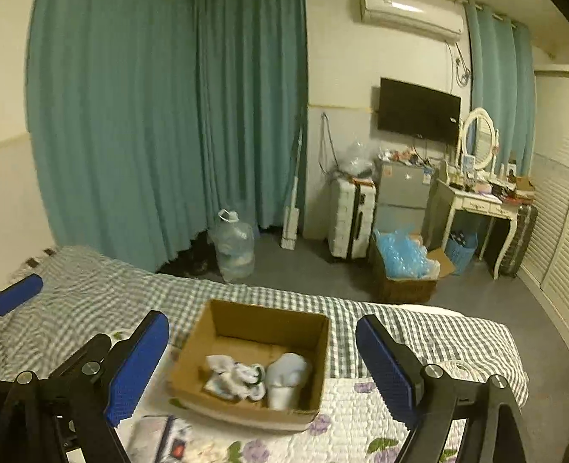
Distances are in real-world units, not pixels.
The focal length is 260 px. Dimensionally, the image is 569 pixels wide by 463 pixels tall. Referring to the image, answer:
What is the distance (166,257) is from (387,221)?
1578mm

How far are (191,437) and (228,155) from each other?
2.098 metres

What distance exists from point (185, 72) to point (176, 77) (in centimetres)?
14.7

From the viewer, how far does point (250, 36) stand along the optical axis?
170.2cm

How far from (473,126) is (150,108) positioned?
2.416 metres

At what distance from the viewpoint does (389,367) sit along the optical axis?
0.261ft

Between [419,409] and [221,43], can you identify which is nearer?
[419,409]

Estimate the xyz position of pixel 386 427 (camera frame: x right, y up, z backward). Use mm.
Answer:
(174, -312, -315)

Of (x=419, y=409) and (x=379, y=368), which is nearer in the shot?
(x=419, y=409)

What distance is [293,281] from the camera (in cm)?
178.3

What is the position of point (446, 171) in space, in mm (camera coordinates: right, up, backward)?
(1277, 479, -1740)

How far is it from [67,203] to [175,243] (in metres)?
1.023

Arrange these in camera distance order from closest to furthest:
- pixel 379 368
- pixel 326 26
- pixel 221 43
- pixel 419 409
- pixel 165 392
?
pixel 419 409
pixel 379 368
pixel 165 392
pixel 326 26
pixel 221 43

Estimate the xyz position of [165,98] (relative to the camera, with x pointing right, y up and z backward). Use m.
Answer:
(-0.783, 0.907, -1.476)

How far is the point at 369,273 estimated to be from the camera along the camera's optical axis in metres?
1.863

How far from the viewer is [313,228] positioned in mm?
2275

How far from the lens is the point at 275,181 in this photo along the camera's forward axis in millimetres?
2215

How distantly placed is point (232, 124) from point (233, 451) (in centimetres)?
215.6

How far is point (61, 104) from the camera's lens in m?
0.698

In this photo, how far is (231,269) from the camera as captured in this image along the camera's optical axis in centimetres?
173.6

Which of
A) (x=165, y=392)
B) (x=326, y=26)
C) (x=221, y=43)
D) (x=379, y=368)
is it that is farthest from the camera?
(x=221, y=43)

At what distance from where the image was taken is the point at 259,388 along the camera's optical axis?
381mm

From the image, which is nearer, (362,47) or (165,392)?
(165,392)
